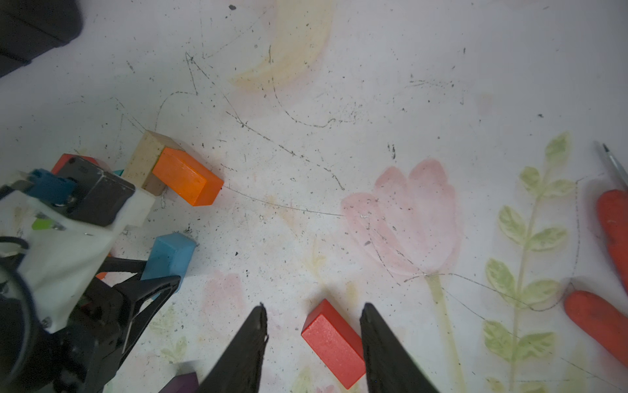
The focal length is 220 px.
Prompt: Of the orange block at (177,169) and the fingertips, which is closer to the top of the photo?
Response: The orange block at (177,169)

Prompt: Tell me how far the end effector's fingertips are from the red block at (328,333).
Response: Roughly 11.7 cm

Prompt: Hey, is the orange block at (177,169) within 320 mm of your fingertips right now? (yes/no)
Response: Yes

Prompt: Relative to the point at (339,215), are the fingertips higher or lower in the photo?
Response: Lower

